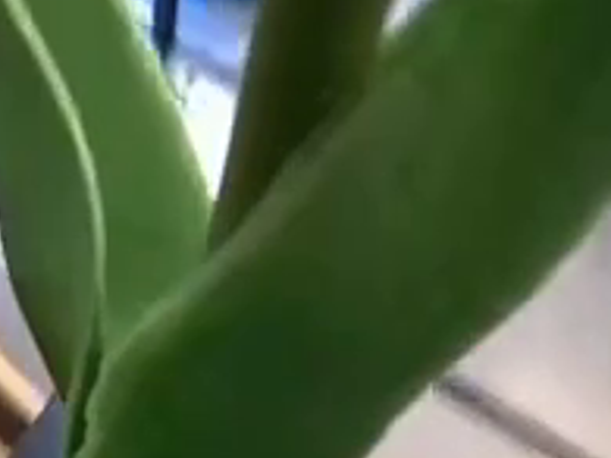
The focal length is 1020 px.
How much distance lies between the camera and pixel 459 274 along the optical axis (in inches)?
2.73

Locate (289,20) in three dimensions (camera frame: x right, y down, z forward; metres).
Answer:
(-0.001, -0.014, 0.068)

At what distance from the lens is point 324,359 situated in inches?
2.74

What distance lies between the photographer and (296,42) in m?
0.068

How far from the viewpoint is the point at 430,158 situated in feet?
0.221

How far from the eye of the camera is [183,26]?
3.649 m

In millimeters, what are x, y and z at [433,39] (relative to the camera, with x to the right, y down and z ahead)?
(7, -12, 67)

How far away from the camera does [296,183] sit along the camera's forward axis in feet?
0.227

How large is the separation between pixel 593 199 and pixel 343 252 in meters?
0.016

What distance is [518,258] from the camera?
2.75 inches

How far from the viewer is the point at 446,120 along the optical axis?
2.63 inches

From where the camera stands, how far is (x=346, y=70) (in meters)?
0.069

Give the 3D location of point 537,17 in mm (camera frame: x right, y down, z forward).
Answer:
(13, -13, 66)
